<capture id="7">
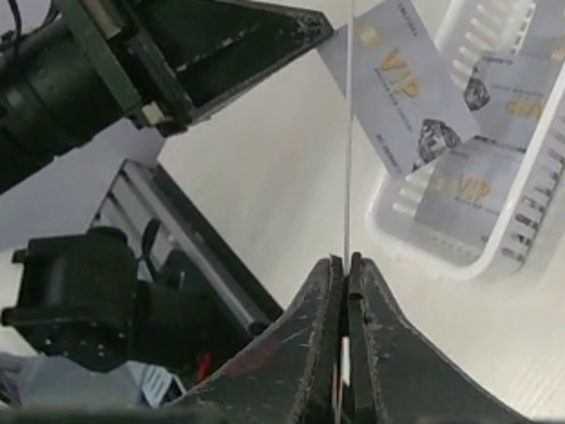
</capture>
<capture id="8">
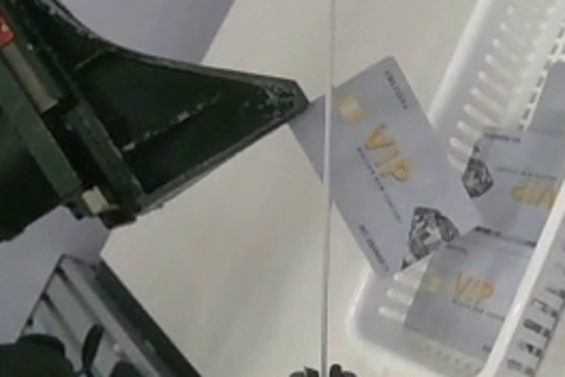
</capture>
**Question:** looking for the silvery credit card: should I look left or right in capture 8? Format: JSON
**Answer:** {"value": "right"}

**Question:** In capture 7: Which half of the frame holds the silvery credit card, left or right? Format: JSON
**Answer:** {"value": "right"}

